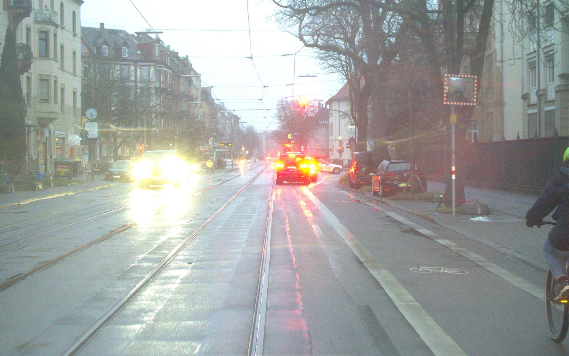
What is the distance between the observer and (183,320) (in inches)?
374

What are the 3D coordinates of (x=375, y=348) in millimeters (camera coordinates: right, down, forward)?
(754, 1392, 8194)

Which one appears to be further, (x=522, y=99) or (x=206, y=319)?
(x=522, y=99)

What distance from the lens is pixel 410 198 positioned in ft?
113

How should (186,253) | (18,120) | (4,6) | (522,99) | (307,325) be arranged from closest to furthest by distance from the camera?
(307,325) → (186,253) → (18,120) → (4,6) → (522,99)

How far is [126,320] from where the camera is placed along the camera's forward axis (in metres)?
9.61

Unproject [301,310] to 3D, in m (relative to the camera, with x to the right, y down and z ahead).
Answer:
(0.19, 1.34, 10.14)

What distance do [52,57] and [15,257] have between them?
196 feet

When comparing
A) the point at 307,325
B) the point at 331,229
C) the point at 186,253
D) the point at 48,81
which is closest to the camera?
the point at 307,325

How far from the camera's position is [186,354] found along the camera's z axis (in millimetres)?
7870

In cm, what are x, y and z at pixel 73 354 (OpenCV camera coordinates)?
(-162, 138, 786)

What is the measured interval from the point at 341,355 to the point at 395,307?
2.69 metres

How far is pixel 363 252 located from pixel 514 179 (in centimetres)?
2472

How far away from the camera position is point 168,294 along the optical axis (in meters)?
11.2

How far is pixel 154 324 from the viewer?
9.37 metres

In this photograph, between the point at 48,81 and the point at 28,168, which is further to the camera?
the point at 48,81

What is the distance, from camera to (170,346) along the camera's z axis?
8249mm

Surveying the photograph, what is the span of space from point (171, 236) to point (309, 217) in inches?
267

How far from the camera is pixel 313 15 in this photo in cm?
4901

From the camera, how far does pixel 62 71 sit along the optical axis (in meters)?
73.6

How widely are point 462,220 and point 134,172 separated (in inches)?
2018

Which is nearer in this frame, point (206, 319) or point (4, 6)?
point (206, 319)

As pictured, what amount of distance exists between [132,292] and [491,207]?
15.2 m
